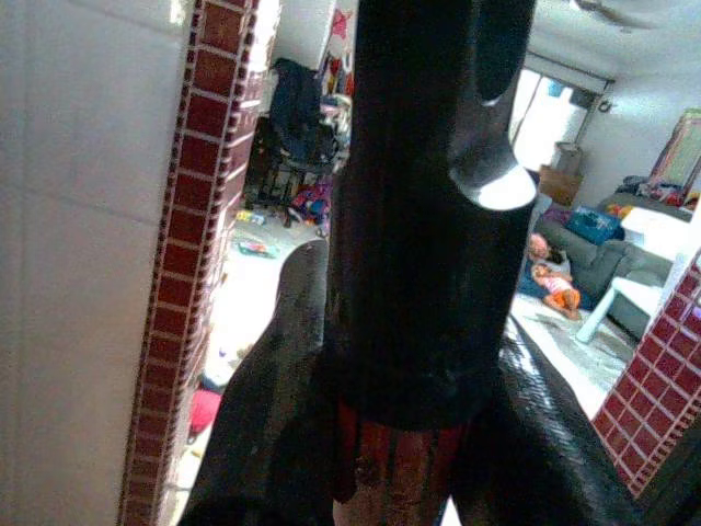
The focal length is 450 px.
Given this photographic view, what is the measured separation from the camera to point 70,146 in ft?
1.71

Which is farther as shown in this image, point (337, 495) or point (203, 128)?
point (203, 128)

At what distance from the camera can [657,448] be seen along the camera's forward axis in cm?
80.0

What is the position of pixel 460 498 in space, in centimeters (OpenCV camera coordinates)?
(1.6, 3.5, 6.6)

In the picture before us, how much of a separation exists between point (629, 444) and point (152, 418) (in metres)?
0.86

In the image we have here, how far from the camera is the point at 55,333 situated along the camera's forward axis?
61.8 cm

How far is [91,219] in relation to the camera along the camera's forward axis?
559mm

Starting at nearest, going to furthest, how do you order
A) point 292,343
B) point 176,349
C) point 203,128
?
1. point 292,343
2. point 203,128
3. point 176,349

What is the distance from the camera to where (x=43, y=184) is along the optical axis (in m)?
0.54

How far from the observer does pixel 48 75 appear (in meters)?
0.49

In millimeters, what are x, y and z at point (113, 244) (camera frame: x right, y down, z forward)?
(-309, -20, 573)

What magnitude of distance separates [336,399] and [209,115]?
509 mm

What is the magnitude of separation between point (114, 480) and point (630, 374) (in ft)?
3.17

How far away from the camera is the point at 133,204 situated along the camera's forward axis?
553 mm

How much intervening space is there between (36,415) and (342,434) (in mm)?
794

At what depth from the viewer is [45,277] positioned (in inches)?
23.10

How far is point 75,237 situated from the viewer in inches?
22.33

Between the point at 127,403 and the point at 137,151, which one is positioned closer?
the point at 137,151

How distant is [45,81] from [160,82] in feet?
0.41

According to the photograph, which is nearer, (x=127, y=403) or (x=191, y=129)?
(x=191, y=129)

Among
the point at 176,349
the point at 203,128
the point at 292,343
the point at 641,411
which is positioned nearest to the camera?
the point at 292,343

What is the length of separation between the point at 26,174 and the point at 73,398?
33.1 cm

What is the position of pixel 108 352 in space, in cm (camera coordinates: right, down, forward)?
(-34.7, 12.9, 63.2)
